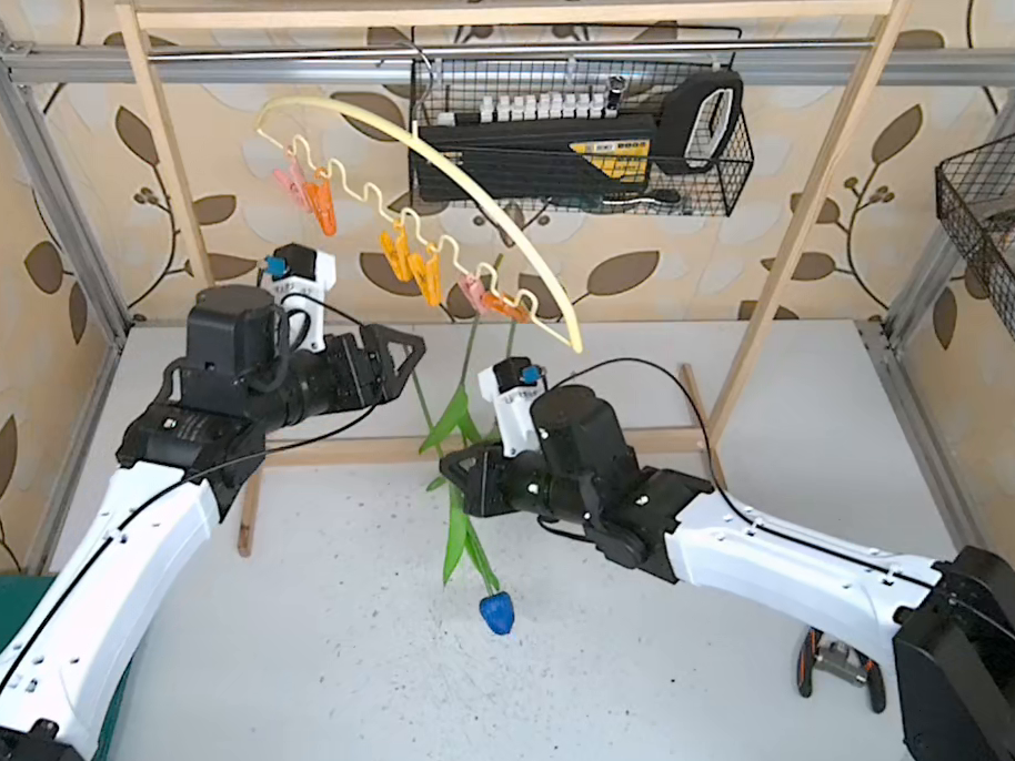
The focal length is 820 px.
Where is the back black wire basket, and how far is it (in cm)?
(573, 120), 85.3 cm
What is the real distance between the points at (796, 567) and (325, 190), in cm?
58.0
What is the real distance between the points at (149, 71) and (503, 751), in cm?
71.9
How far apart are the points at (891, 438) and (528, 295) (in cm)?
64.2
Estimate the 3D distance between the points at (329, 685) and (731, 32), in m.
0.83
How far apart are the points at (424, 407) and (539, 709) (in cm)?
34.6
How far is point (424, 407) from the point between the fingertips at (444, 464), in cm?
6.4
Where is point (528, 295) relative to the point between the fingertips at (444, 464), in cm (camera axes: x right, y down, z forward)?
7.8, -16.2, -8.9
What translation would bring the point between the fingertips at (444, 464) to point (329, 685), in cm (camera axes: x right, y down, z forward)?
-12.7, 24.4, 4.8
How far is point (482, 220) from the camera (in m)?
1.13
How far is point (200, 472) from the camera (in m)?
0.53
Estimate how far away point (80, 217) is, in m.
1.11
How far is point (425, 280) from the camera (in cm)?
82.8
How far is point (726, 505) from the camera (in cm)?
61.3
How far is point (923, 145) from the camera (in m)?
1.03
